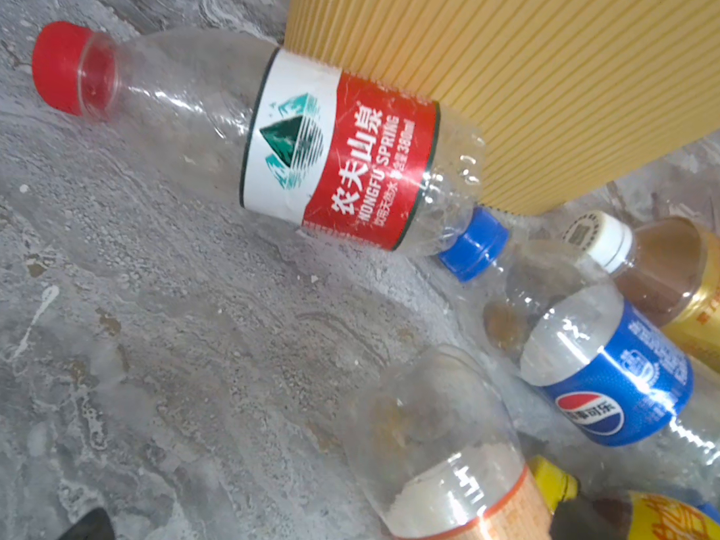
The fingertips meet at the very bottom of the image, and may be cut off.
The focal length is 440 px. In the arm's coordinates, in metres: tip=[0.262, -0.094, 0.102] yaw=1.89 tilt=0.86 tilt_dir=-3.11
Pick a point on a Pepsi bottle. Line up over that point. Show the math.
Pepsi bottle: at (610, 374)
Going straight down, the gripper lands at: (253, 493)
Error right in the picture ≈ 0.136 m
Error up in the picture ≈ 0.042 m
Picture right, in the arm's axes = (cos(yaw), sin(yaw)) = (cos(1.89), sin(1.89)) = (-0.314, 0.949)
Picture up, in the arm's axes = (-sin(yaw), cos(yaw)) = (-0.949, -0.314)
Move = error right · picture right + error up · picture up = 0.136 · (-0.314, 0.949) + 0.042 · (-0.949, -0.314) = (-0.083, 0.116) m
Target = tip + move = (0.262, -0.094) + (-0.083, 0.116) = (0.179, 0.022) m
Length of the move = √((-0.083)² + 0.116²) = 0.143 m
Lined up before moving (within 0.02 m)? 0.143 ≥ 0.02, so no
